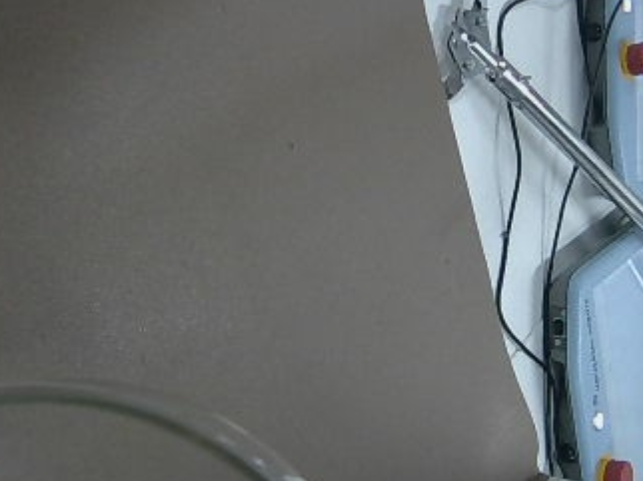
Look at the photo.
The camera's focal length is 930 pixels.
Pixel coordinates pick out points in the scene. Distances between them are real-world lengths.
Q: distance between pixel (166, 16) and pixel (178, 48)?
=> 1.1 cm
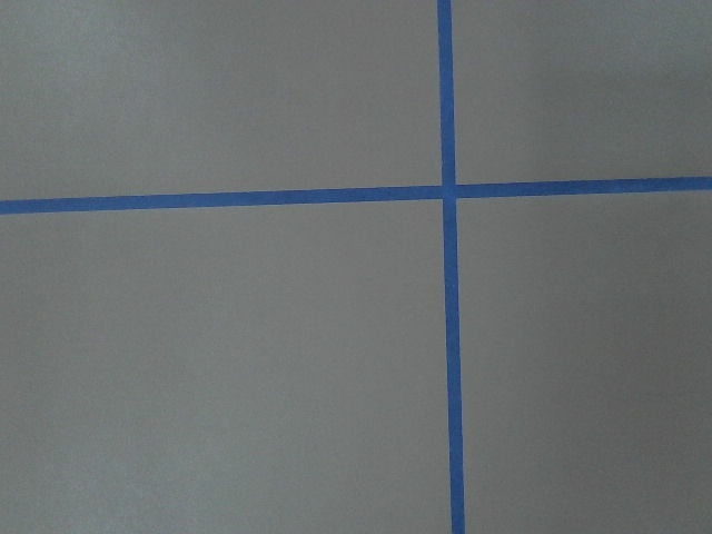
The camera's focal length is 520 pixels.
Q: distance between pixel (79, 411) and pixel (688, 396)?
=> 45.6 cm
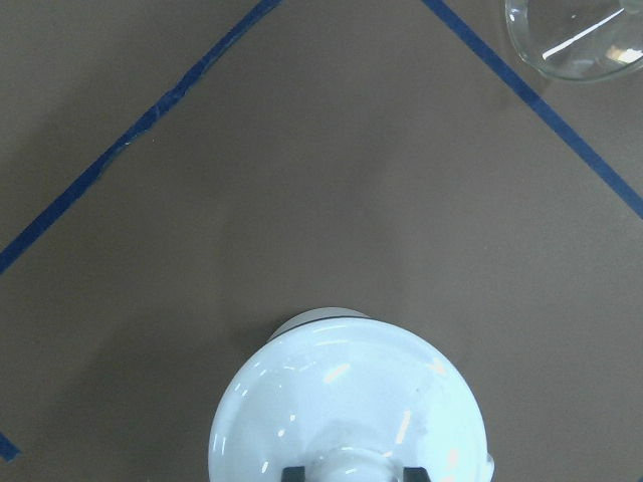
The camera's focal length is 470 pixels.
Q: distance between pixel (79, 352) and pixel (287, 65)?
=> 22.6 cm
